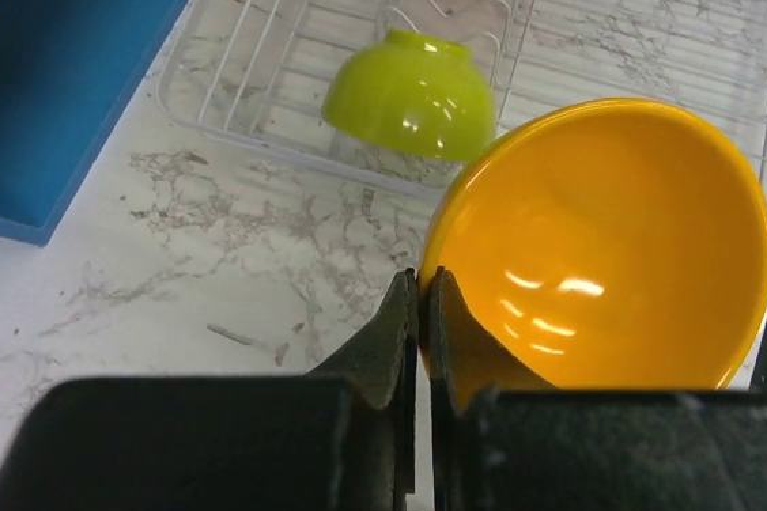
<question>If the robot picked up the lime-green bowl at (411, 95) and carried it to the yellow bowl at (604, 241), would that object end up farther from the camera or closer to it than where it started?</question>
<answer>closer</answer>
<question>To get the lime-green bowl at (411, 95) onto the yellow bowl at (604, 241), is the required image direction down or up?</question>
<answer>down</answer>
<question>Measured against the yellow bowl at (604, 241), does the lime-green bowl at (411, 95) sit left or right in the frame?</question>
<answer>left</answer>
